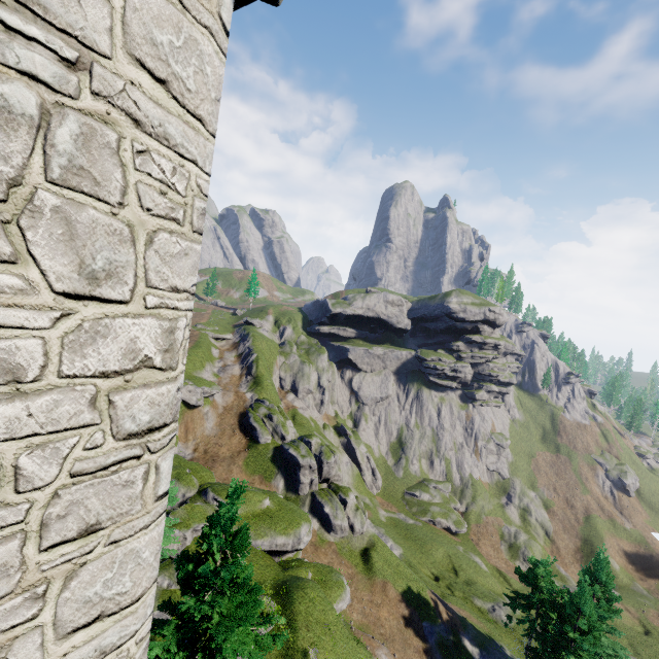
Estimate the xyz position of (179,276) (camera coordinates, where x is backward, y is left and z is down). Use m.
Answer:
(-3.29, 1.49, -0.53)

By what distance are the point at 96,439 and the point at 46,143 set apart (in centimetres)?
232

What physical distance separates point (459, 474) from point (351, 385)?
94.1 ft

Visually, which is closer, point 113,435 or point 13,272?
point 13,272

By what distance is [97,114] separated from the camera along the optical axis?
8.20ft

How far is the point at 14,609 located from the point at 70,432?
4.51ft

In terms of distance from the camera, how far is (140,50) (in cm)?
268

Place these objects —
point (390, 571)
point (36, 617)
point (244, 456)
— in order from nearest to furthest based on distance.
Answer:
point (36, 617) → point (390, 571) → point (244, 456)

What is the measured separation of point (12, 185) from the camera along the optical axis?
2172mm

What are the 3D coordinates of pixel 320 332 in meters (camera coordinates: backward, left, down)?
(-78.19, 2.08, 0.61)

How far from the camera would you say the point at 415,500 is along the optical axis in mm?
61625

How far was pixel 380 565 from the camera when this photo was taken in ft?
112

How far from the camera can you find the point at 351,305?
257ft

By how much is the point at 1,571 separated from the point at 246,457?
4277 cm

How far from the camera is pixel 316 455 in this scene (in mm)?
40625

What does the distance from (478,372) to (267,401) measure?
53496 mm

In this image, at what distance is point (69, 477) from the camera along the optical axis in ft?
8.98

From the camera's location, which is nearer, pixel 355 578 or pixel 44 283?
pixel 44 283

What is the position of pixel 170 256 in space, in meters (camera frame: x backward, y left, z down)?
(-3.17, 1.53, -0.70)

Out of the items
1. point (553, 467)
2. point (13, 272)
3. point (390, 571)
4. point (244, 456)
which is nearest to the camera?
point (13, 272)

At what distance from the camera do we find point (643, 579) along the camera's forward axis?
58406 millimetres

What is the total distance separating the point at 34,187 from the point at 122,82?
1102 millimetres

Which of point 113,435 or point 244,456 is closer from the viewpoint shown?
point 113,435
